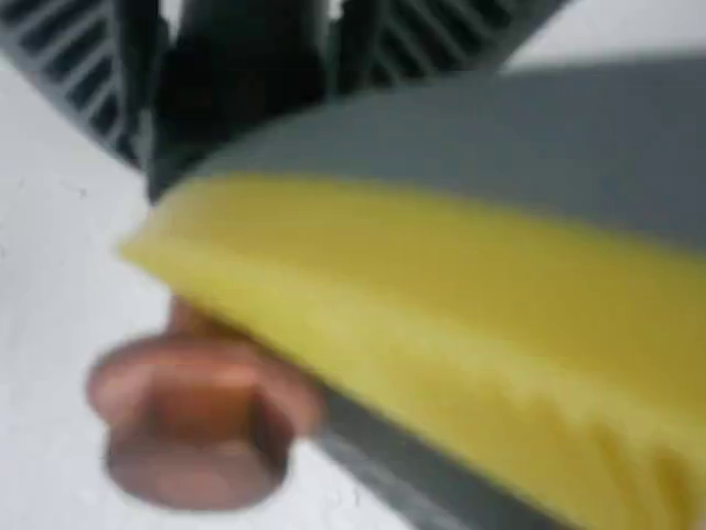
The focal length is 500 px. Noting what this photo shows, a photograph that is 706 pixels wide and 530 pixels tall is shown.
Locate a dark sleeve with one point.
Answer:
(238, 66)

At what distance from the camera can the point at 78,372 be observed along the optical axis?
22.9cm

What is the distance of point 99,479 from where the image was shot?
200 millimetres
